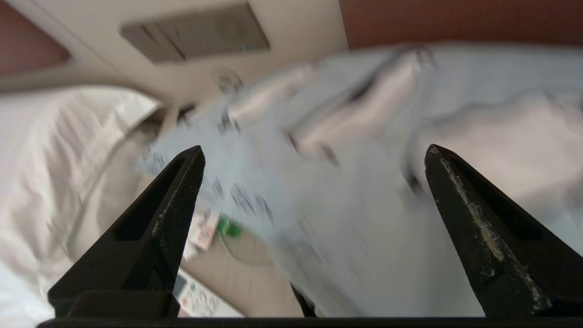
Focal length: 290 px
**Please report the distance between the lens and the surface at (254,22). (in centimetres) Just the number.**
44.5

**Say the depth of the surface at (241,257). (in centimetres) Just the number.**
49.1

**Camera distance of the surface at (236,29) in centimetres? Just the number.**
46.7

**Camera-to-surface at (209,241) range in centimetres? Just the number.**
50.4

